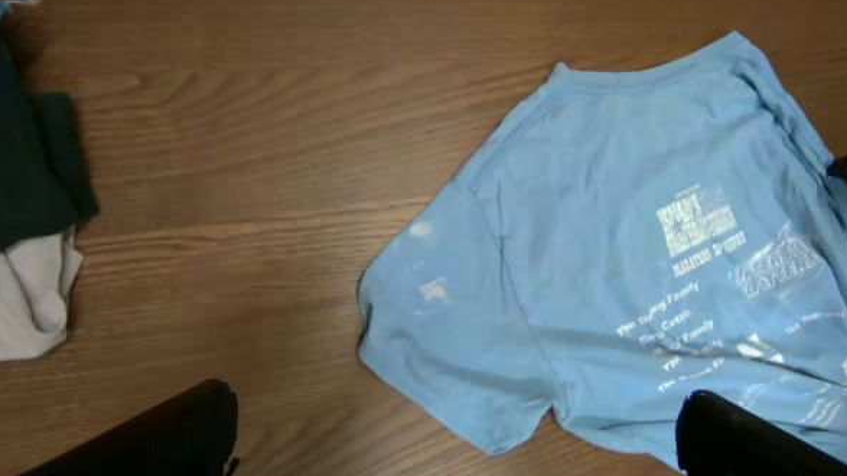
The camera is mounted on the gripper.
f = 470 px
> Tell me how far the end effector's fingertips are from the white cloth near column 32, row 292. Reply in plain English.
Straight-line range from the fingertips to the white cloth near column 32, row 292: 35.3 centimetres.
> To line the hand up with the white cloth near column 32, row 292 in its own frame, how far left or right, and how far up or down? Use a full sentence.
Aligning the claw with the white cloth near column 32, row 292 in the gripper frame takes 28.3 centimetres to the left and 9.4 centimetres down.
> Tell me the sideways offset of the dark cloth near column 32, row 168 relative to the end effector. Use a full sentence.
With respect to the gripper tips, the lateral displacement of the dark cloth near column 32, row 168 is 28.0 centimetres to the left.
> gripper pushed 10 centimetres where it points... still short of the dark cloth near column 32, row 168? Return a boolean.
True
